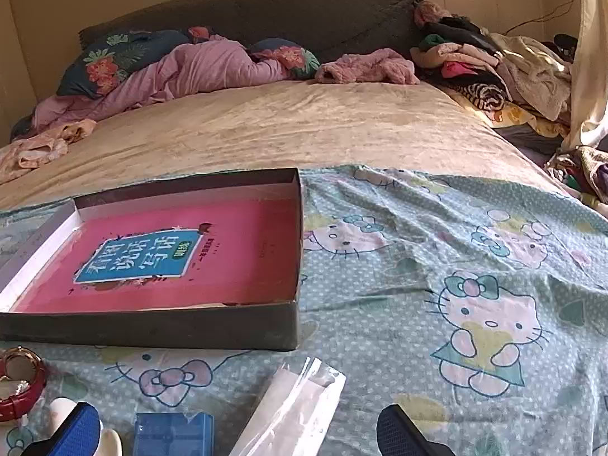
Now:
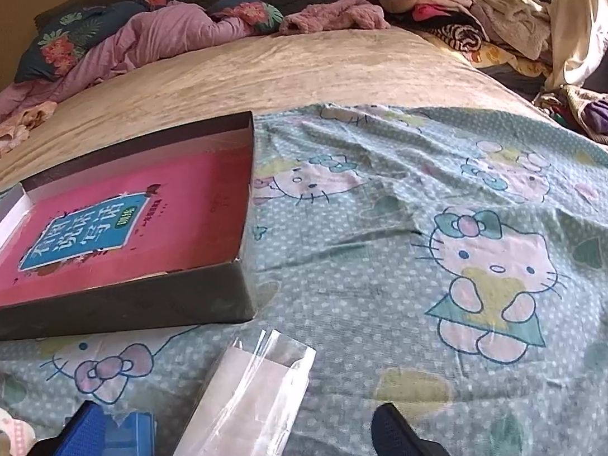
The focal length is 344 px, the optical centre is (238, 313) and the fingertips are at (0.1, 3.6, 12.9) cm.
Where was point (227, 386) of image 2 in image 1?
[278, 398]
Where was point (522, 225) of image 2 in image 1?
[516, 288]
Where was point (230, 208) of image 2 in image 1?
[276, 255]
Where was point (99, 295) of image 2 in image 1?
[161, 317]
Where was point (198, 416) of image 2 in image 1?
[255, 419]
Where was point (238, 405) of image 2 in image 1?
[288, 412]
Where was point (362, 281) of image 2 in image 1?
[383, 327]
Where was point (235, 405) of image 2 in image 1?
[286, 412]
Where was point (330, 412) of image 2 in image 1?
[355, 423]
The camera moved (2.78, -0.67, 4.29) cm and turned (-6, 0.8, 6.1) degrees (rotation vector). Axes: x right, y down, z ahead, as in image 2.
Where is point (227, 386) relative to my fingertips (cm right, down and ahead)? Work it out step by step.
Same point in image 1: (278, 398)
Lens distortion: small
Without the rotation = (278, 398) rotated by (6, -0.8, -6.1) degrees = (279, 356)
Parallax in x = 279 - 227 = 52 px
Pixels from centre = 279 - 238 = 41 px
Depth = (focal length × move right - pixels from centre × move ahead) / parallax = (344 × 2.78 - 41 × 4.29) / 52 = (956.32 - 175.89) / 52 = 780.43 / 52 = 15.0 cm
Right of the camera = (x - centre x) × depth / focal length = (227 - 238) × 15.0 / 344 = -0.5 cm
Down from the camera = (y - centre y) × depth / focal length = (386 - 313) × 15.0 / 344 = 3.2 cm
Offset = (right, down, depth) - fingertips = (-0.5, 3.2, 15.0) - (0.1, 3.6, 12.9) = (-0.6, -0.4, 2.1) cm
Would closing now pinch that exact spot? no
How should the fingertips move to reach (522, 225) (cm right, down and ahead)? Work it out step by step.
Same point in image 1: (516, 288)
Lens distortion: too large to triangulate
Depth ≈ 16.8 cm
Right of the camera ≈ 19.3 cm
Down from the camera ≈ -6.0 cm
Offset = (right, down, depth) - fingertips = (19.3, -6.0, 16.8) - (0.1, 3.6, 12.9) = (19.2, -9.6, 3.9) cm
Would closing now pinch that exact spot? no
